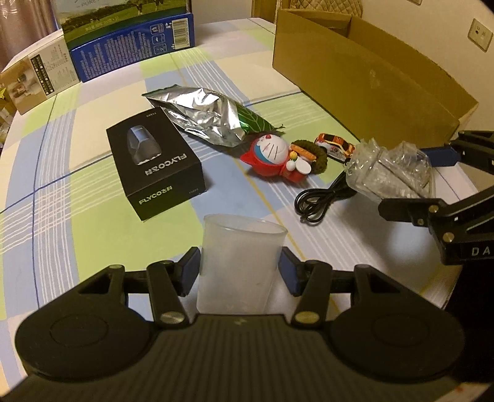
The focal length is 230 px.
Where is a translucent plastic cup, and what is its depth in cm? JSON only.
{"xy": [238, 247], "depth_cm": 12.7}
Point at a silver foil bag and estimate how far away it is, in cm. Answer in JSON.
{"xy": [210, 119], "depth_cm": 27.0}
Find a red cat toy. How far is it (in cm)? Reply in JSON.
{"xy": [272, 155], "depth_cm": 22.7}
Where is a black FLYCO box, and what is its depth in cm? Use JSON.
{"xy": [157, 167], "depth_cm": 21.0}
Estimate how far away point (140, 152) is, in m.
0.222
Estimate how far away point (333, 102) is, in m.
0.310
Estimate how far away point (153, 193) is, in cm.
20.8
